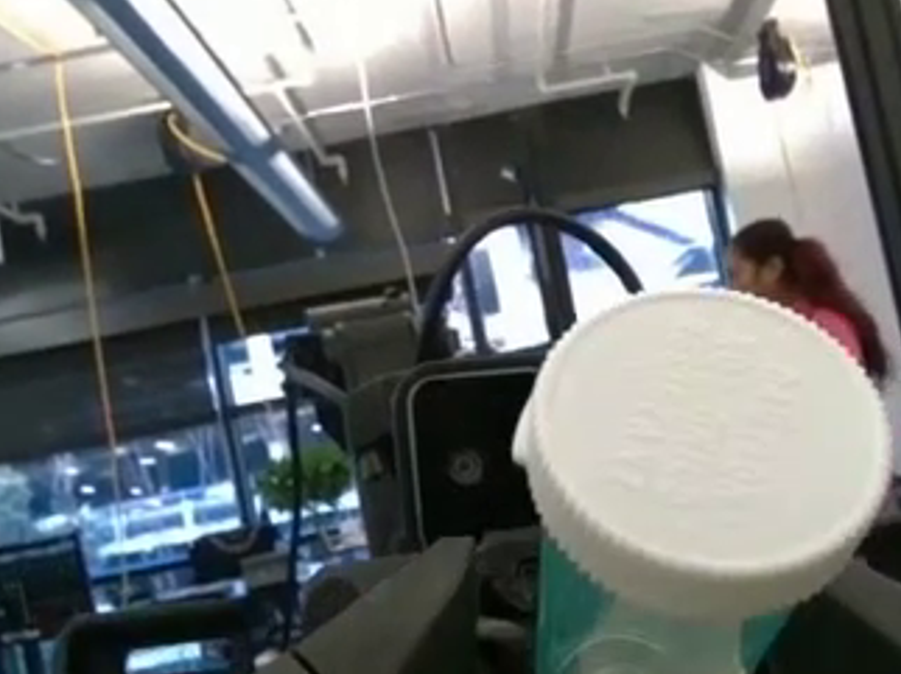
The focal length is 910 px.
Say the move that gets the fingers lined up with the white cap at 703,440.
You'd go 0.1 cm to the right and 3.4 cm up.
